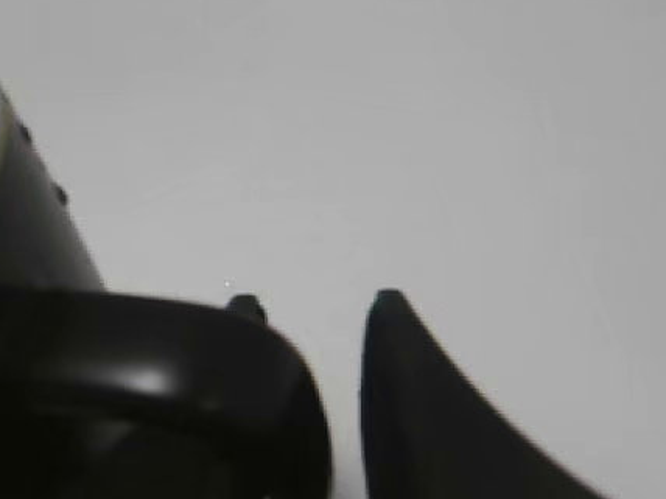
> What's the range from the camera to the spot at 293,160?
0.189 metres.
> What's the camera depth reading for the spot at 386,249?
0.168 metres.
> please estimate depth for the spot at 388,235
0.171 metres.
